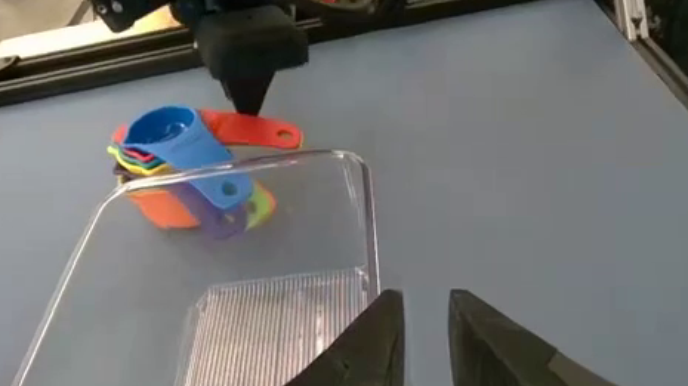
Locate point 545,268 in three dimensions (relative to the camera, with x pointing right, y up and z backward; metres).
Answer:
(0.131, -0.049, -0.301)

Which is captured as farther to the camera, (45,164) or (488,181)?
(45,164)

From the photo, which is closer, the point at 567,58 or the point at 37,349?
the point at 37,349

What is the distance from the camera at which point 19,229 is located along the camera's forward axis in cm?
43.4

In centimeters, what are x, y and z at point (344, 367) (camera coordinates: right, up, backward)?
(0.0, -2.5, -6.7)

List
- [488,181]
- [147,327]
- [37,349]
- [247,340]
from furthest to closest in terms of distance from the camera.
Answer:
[488,181]
[147,327]
[247,340]
[37,349]

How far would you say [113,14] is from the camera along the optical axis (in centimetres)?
29.7

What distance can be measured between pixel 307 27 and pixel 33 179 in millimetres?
316

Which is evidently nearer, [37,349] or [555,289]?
[37,349]

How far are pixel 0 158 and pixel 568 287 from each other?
0.550 m

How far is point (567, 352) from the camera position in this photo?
260 millimetres

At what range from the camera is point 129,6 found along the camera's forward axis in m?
0.297

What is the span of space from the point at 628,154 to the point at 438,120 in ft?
0.509

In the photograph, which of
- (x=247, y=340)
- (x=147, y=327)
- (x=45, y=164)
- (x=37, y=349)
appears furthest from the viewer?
(x=45, y=164)

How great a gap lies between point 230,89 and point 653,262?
1.018 ft

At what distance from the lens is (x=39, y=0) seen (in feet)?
10.861

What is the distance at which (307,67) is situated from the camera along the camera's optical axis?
1.726ft

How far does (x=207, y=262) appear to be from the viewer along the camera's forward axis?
337 millimetres

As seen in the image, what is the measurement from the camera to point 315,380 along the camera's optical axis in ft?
0.210

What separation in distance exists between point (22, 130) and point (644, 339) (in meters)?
0.613

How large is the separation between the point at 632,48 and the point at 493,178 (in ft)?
0.707

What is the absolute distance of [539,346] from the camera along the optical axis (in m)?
0.072

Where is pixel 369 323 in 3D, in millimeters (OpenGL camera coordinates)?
(5, -23, -84)
